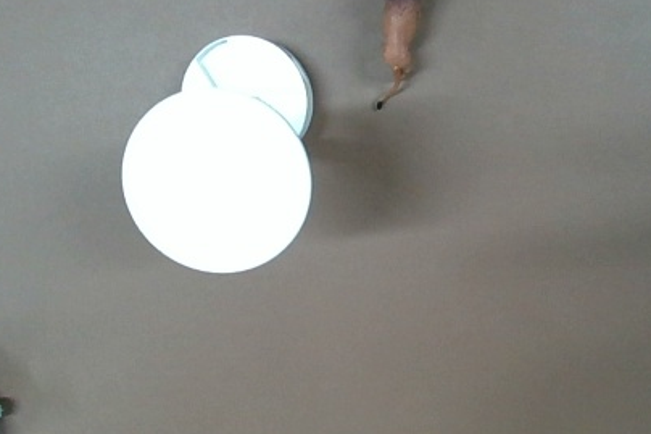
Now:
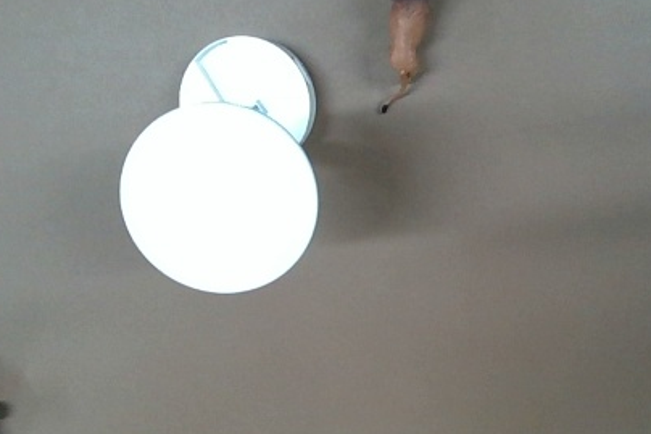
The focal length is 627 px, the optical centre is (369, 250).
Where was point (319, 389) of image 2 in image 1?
[319, 383]
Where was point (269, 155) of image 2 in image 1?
[264, 138]
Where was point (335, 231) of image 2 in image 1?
[332, 226]
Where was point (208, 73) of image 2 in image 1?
[209, 71]
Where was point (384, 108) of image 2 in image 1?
[379, 105]
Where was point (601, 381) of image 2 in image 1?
[597, 373]
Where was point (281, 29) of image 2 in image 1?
[278, 30]
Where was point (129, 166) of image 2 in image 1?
[130, 151]
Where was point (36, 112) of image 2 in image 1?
[43, 112]
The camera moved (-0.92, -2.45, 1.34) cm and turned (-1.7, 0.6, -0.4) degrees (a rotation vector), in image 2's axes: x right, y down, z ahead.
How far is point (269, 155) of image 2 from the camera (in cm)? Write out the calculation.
In image 1: (264, 138)
Lens distortion: small
With the camera's turn undone = (264, 138) rotated by (1.7, -0.6, 0.4) degrees = (257, 118)
Parallax in y = 118 − 155 = -37 px
Pixels from centre = 118 − 250 = -132 px
Depth = (focal length × move down − pixels from centre × move ahead) / parallax = (627 × (-2.45) − (-132) × 1.34) / (-37) = (-1536.15 − (-176.88)) / (-37) = -1359.27 / (-37) = 36.7 cm
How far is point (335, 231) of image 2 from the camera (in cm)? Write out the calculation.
In image 1: (332, 226)
Lens distortion: small
With the camera's turn undone = (332, 226) rotated by (1.7, -0.6, 0.4) degrees = (326, 207)
Parallax in y = 207 − 231 = -24 px
Pixels from centre = 207 − 250 = -43 px
Depth = (focal length × move down − pixels from centre × move ahead) / parallax = (627 × (-2.45) − (-43) × 1.34) / (-24) = (-1536.15 − (-57.62)) / (-24) = -1478.53 / (-24) = 61.6 cm
